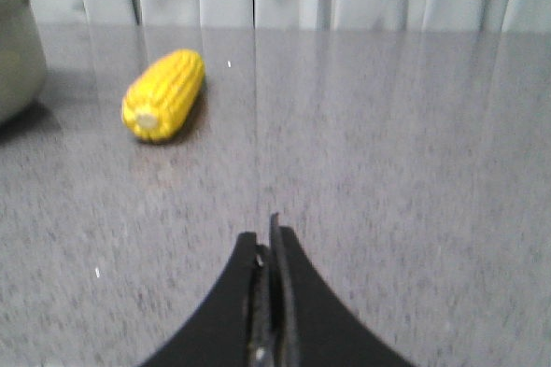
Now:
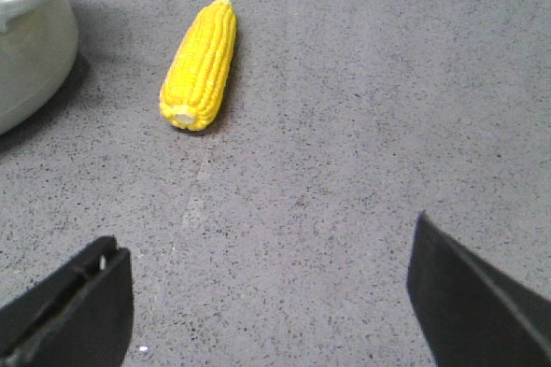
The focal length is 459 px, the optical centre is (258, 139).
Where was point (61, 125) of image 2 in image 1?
[15, 142]
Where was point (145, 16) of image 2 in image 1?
[116, 75]
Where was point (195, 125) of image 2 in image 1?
[158, 131]
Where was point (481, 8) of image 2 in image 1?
[432, 66]
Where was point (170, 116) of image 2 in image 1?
[132, 121]
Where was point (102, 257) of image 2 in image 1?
on the gripper
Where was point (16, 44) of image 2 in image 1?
out of view
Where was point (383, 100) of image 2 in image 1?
[349, 120]
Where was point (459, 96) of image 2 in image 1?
[422, 116]
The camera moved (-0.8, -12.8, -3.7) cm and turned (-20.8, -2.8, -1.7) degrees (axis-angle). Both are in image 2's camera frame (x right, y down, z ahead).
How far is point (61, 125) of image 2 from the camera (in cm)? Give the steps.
Match in image 1: (15, 142)
Lens distortion: small
Corrected for the turn = (15, 142) rotated by (20.8, 2.8, 1.7) degrees = (30, -37)
Shift in y = -37 - 125 = -162 px
Pixels from centre = -37 - 139 = -176 px
Depth = (focal length * move down - pixels from centre * move ahead) / shift = (459 * (-12.8) - (-176) * (-3.7)) / (-162) = (-5875.2 - 651.2) / (-162) = -6526.4 / (-162) = 40.3 cm
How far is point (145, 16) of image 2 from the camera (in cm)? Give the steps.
Match in image 1: (116, 75)
Lens distortion: small
Corrected for the turn = (116, 75) rotated by (20.8, 2.8, 1.7) degrees = (129, -115)
Shift in y = -115 - 16 = -131 px
Pixels from centre = -115 - 139 = -254 px
Depth = (focal length * move down - pixels from centre * move ahead) / shift = (459 * (-12.8) - (-254) * (-3.7)) / (-131) = (-5875.2 - 939.8) / (-131) = -6815 / (-131) = 52.0 cm
